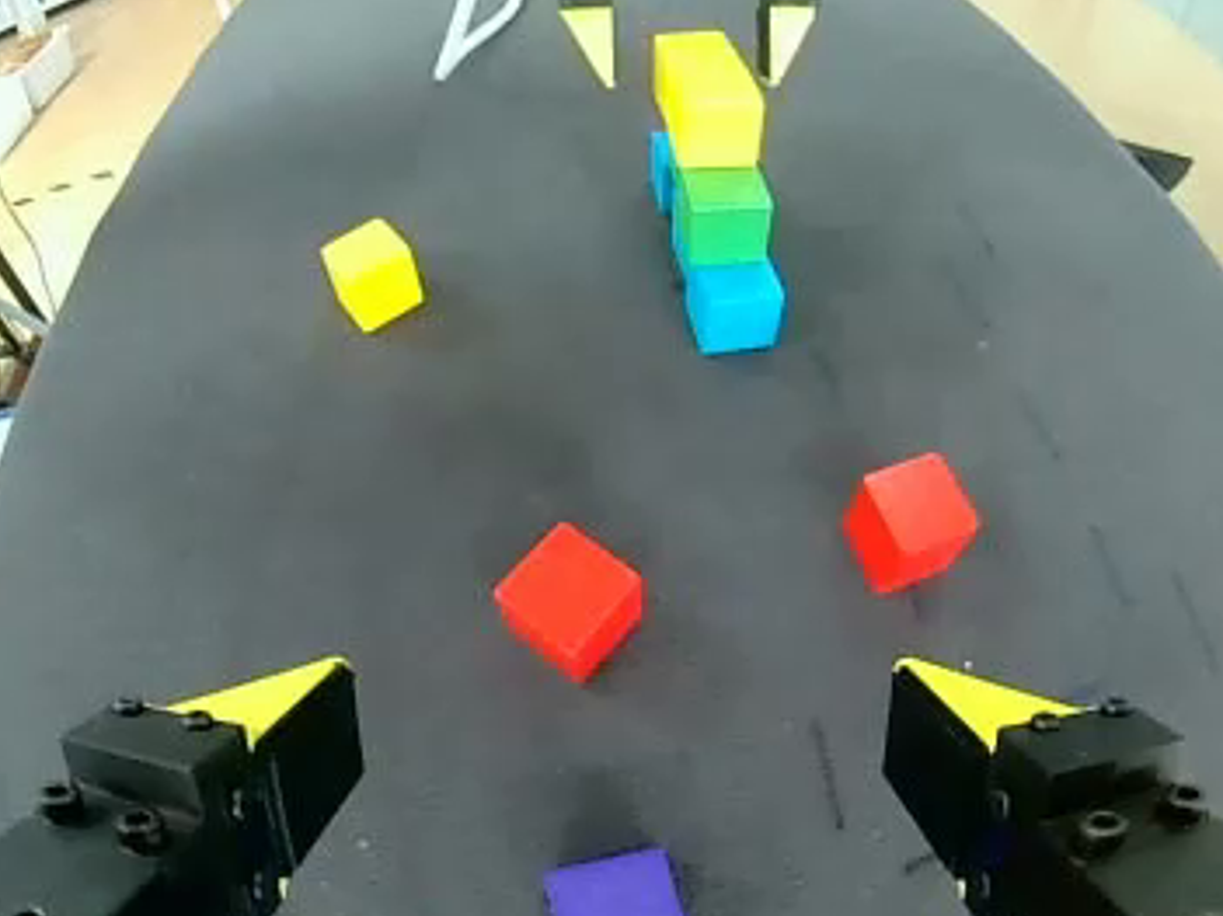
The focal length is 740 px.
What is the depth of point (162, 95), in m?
2.00
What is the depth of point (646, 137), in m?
0.38
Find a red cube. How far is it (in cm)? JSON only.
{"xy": [569, 597], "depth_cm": 19.8}
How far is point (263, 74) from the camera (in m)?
0.45
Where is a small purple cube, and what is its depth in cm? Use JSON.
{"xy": [614, 907], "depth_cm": 14.7}
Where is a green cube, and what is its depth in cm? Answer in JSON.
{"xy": [722, 203], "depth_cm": 25.6}
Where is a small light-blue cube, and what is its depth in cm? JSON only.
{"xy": [740, 301], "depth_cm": 27.1}
